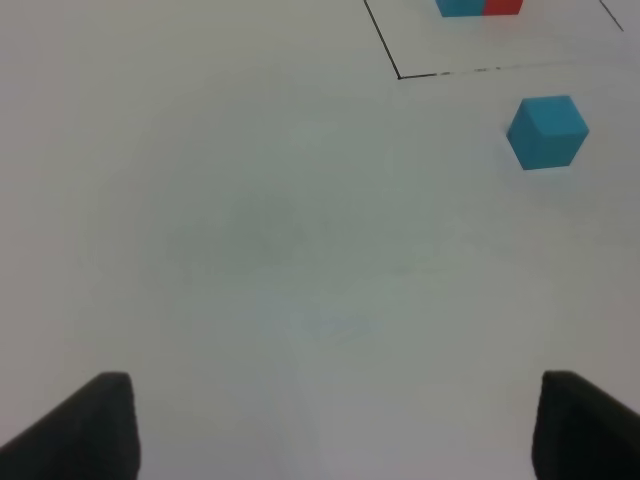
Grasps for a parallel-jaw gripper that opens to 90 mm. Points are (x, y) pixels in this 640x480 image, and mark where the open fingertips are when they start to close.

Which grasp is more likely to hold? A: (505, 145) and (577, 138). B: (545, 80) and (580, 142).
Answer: A

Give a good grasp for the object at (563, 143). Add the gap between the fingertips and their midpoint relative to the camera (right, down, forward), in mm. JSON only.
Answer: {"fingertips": [[488, 145], [593, 140]], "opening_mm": 88, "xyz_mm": [168, -78, 474]}

